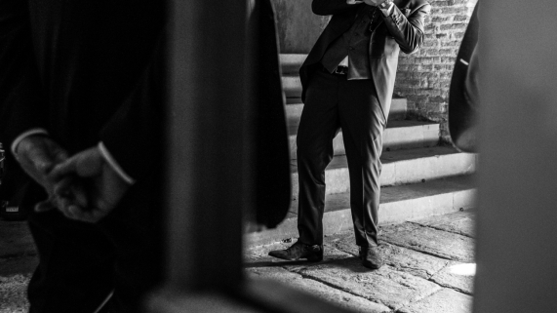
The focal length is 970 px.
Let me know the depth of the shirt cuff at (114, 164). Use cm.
~235 cm
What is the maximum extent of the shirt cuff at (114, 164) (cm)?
~13 cm
